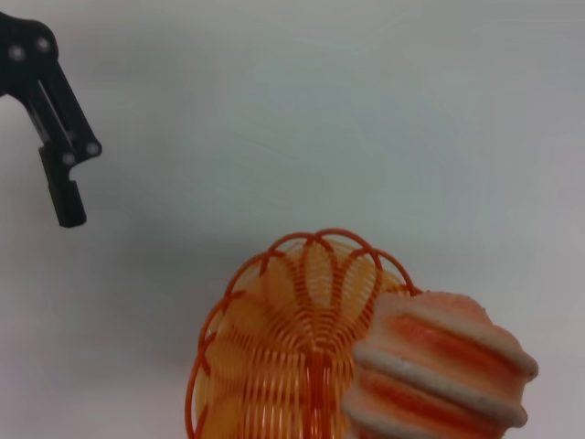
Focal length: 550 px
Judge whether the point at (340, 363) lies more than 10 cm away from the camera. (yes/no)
Yes

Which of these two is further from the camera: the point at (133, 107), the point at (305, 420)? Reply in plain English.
I think the point at (133, 107).

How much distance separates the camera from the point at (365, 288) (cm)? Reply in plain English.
Somewhere near 32.5 cm.

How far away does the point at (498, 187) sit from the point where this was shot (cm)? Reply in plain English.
I'd estimate 37.5 cm.

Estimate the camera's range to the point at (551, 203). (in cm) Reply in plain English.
37.8 cm.

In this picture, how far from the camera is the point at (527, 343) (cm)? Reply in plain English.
I'd estimate 33.4 cm.

